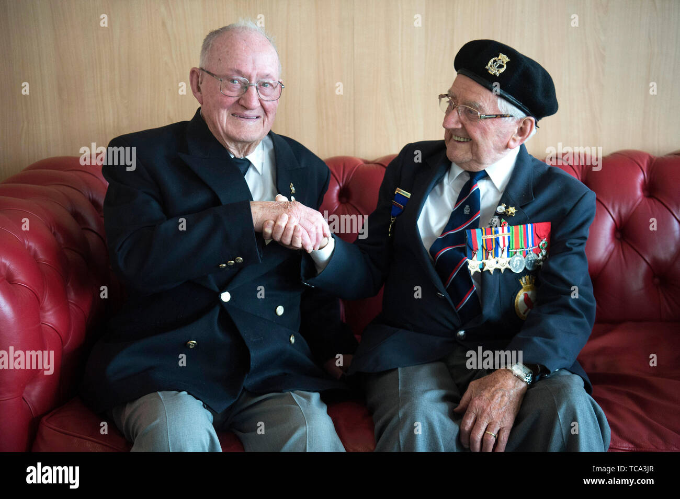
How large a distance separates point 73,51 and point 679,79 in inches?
96.2

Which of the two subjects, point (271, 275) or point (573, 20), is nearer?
point (271, 275)

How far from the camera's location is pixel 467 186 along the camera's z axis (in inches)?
64.7

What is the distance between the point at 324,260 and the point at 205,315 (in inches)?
14.2

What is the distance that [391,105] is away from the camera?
2297mm

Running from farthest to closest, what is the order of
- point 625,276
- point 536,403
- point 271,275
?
point 625,276 → point 271,275 → point 536,403

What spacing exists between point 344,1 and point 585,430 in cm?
178

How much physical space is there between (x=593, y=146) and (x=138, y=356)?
193 centimetres

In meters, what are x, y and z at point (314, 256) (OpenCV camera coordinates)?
(-0.07, 0.02, 1.58)

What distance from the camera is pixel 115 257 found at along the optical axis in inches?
58.2

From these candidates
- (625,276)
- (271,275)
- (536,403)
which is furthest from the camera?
(625,276)

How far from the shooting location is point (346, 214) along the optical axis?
211cm

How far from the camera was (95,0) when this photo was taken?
7.20ft

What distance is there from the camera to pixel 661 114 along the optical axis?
90.0 inches

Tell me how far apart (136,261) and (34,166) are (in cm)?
93

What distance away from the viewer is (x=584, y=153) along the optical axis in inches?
86.8

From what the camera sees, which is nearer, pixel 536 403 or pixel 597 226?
pixel 536 403

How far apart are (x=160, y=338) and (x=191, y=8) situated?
140 cm

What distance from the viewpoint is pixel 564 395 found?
1341 millimetres

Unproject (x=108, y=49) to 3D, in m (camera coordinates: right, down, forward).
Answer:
(-0.93, -0.80, 2.22)

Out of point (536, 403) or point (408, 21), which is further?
point (408, 21)

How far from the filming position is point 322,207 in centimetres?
212

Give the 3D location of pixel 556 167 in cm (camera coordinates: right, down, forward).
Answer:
(66, -25, 170)
